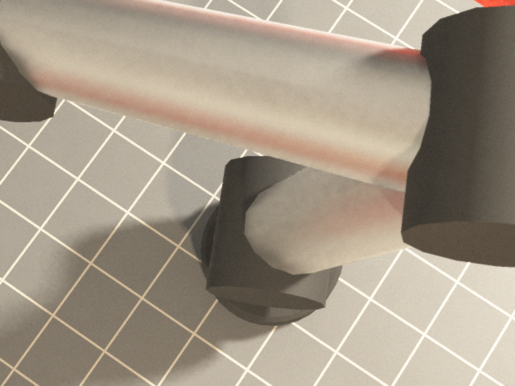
Range to the spot at pixel (245,206)?
Answer:
roughly 702 millimeters
The spot at pixel (203,232) or the spot at pixel (511,133): which one is farther away from the camera?
Answer:
the spot at pixel (203,232)
quick q: the spot at pixel (64,105) farther from cam than the spot at pixel (448,17)? (Y/N)
Answer:
Y
